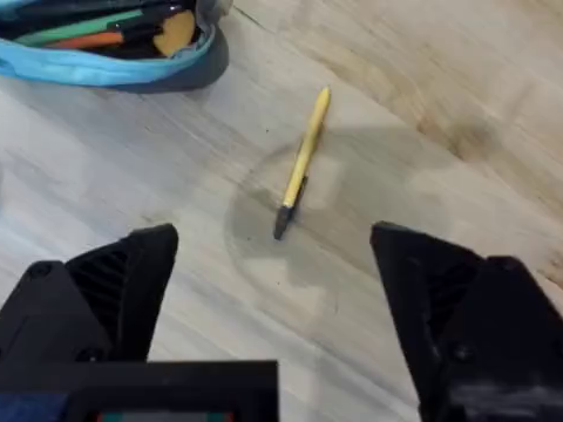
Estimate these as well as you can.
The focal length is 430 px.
The camera sees the pen at (300, 164) at a depth of 39.3cm.
From the lens, the surface at (140, 63) is about 31.4cm away.
The distance from the camera to the surface at (326, 174) is 40.2cm.
The z-distance from the camera to the bag at (88, 58) is 31.0cm.
The estimated depth of the surface at (441, 232) from the camera is 40.6cm.
In this image, the depth of the surface at (490, 164) is roughly 39.4cm.
From the viewpoint of this photo, the surface at (562, 250) is 40.4cm away.
Seen from the camera, the surface at (547, 142) lies at a depth of 38.8cm.
